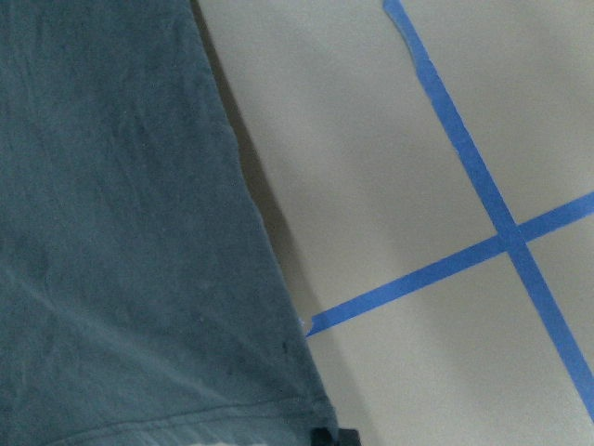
whats closer to the camera the spot at (245, 66) or the spot at (525, 137)
spot at (525, 137)
Can you tell how far the spot at (457, 121) is from the camera? I need it in inches.
9
What's the camera's distance to the spot at (252, 96)? I need it in inches.
10
